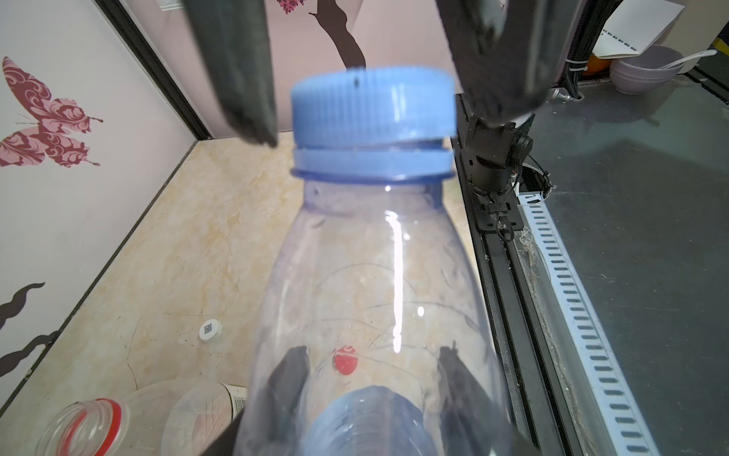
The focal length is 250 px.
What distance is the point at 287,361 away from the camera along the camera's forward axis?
0.068 m

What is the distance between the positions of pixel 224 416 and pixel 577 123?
2.424 ft

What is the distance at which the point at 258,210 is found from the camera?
53.7 centimetres

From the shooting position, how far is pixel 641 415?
0.883ft

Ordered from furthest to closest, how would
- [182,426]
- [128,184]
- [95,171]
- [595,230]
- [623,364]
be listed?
[128,184] > [95,171] > [595,230] > [623,364] > [182,426]

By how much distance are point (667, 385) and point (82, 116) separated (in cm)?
101.3

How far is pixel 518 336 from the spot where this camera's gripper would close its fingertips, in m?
0.321

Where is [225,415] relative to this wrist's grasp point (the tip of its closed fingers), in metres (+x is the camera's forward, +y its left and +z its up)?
(0.113, 0.116, -0.100)

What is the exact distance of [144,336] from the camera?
408 mm

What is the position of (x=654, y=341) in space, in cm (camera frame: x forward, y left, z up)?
(30.3, -34.2, -13.9)

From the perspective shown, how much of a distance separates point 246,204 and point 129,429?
44.6 cm

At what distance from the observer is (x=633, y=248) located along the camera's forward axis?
1.216ft

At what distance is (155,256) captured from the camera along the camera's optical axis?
19.87 inches

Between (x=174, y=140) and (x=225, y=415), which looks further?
(x=174, y=140)

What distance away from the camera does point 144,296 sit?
454 mm

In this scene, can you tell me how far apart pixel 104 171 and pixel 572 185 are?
94.2 cm

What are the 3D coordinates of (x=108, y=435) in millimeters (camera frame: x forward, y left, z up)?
(140, 142, -112)

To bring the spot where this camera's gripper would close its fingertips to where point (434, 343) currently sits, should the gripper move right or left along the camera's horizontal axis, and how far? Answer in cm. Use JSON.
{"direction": "right", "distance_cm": 1.8}

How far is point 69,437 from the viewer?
13.8cm

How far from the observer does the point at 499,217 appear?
42.4 centimetres

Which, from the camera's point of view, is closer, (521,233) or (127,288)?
(521,233)

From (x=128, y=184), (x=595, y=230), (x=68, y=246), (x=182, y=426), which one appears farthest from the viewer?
(x=128, y=184)

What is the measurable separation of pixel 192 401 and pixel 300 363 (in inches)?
8.22

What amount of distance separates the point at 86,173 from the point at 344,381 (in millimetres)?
746

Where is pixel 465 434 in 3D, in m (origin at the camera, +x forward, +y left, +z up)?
(0.069, -0.027, -0.055)

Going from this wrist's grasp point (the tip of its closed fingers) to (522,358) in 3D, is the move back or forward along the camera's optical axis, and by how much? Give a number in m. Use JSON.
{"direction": "forward", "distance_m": 0.221}
